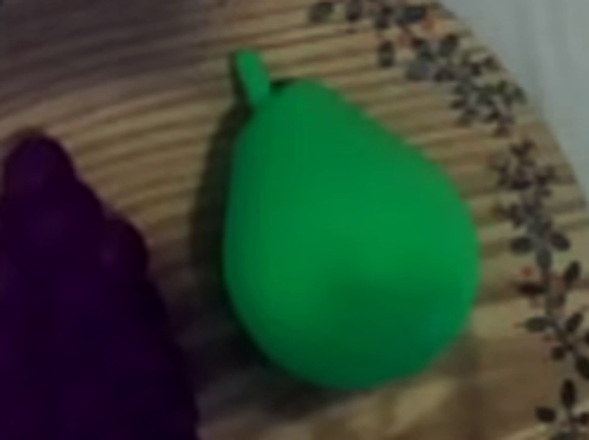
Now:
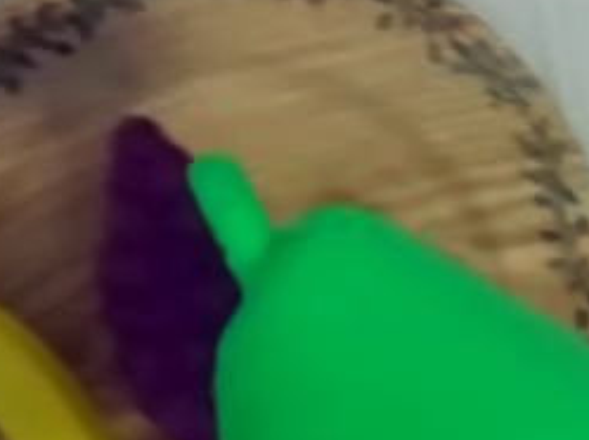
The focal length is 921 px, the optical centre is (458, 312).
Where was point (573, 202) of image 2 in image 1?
[561, 246]
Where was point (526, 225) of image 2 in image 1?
[501, 277]
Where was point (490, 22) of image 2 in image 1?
[460, 14]
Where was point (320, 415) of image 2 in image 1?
moved
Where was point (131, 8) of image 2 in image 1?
out of view
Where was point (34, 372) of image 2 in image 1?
out of view
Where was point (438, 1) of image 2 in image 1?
out of view
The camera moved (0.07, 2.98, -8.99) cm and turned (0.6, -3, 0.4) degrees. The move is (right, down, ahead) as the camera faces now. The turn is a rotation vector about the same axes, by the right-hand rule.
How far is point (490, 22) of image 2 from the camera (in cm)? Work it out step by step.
In image 1: (460, 14)
Lens distortion: too large to triangulate
Depth ~ 39.5 cm
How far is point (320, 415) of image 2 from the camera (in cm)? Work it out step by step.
In image 1: it moved, so can't triangulate
Depth ~ 11.2 cm
